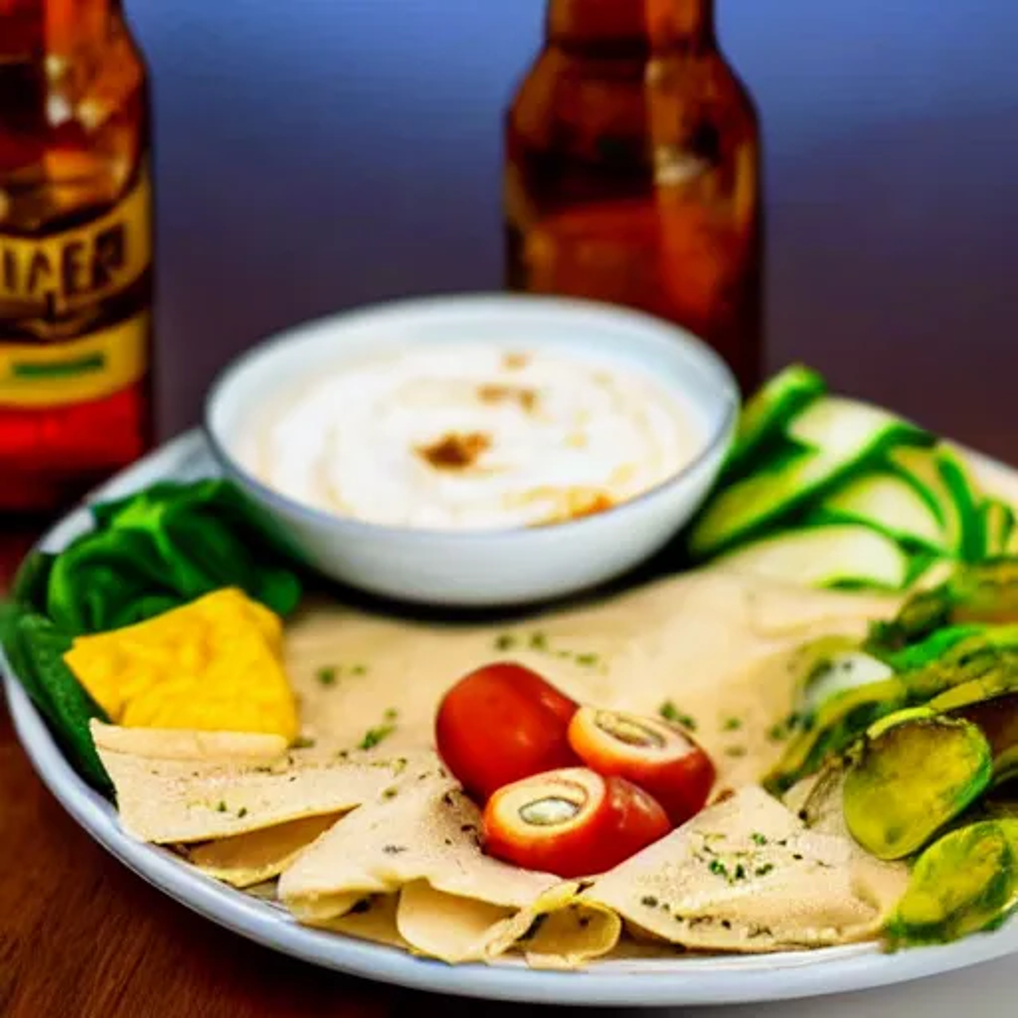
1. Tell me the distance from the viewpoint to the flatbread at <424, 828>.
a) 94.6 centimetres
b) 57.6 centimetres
b) 57.6 centimetres
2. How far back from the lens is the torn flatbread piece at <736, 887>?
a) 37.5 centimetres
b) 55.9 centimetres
b) 55.9 centimetres
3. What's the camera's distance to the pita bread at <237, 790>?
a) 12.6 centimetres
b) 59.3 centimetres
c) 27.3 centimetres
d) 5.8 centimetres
b) 59.3 centimetres
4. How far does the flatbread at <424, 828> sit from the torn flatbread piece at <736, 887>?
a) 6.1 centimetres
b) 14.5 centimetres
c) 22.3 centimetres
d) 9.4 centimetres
a) 6.1 centimetres
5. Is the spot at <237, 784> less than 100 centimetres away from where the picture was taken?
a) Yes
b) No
a) Yes
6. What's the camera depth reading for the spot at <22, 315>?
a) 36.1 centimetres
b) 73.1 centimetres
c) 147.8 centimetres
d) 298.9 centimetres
b) 73.1 centimetres
